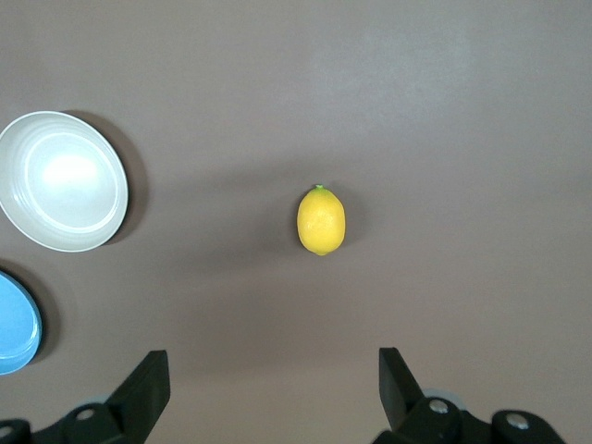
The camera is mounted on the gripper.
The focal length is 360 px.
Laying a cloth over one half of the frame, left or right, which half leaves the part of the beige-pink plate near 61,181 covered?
left
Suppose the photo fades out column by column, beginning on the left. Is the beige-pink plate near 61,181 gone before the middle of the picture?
yes
